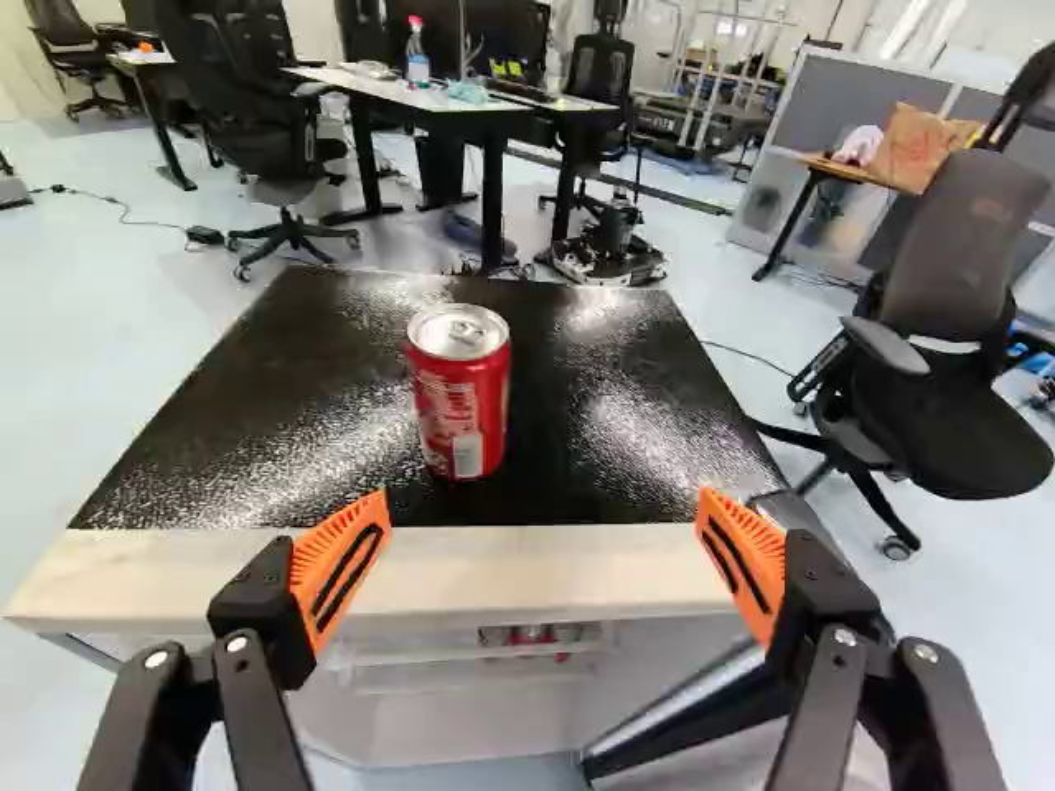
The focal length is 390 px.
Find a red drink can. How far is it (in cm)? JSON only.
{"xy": [460, 389], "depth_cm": 21.1}
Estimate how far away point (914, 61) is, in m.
2.61
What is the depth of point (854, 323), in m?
0.94
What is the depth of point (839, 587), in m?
0.12
